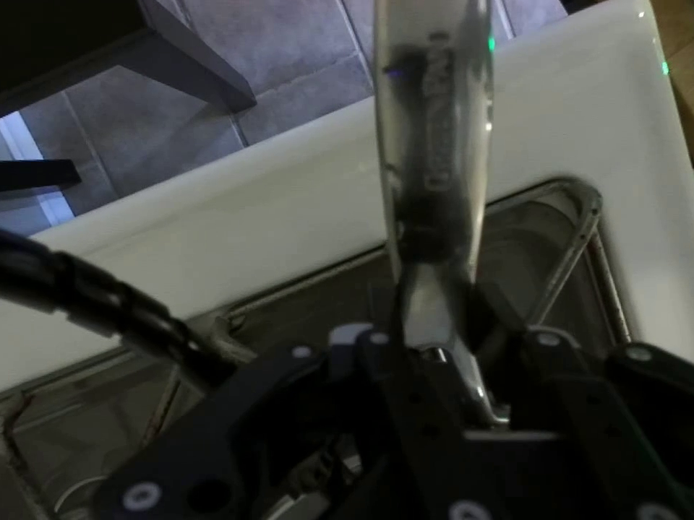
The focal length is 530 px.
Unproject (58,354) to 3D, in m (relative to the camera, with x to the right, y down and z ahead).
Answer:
(-0.158, 0.052, 0.286)

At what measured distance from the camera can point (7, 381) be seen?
0.289 m

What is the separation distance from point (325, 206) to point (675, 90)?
11.03 inches

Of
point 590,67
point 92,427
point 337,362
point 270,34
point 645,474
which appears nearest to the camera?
point 645,474

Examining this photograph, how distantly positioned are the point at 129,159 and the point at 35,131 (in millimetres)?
201

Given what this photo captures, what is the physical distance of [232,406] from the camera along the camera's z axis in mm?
99

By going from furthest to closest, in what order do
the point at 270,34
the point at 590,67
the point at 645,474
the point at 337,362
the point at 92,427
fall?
the point at 270,34
the point at 92,427
the point at 590,67
the point at 337,362
the point at 645,474

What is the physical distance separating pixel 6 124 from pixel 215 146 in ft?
1.348

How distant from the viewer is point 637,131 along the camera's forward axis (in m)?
0.273

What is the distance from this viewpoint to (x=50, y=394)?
0.293 meters

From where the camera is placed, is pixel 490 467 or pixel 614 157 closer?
pixel 490 467

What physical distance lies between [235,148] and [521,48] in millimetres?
923

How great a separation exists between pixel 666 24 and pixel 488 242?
22.1 centimetres

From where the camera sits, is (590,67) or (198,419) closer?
(198,419)

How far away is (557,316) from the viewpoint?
301 millimetres

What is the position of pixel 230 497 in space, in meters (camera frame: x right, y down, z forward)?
(-0.018, 0.038, 0.083)

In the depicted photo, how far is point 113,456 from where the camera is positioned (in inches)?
12.16

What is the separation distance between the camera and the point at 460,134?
0.134 meters

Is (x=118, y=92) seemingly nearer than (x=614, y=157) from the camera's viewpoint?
No

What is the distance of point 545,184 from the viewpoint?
28.1cm

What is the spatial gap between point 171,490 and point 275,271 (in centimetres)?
20.4

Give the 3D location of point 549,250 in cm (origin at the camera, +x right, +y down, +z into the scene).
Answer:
(11.2, -0.5, 29.7)

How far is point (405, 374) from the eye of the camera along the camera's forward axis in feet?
0.345
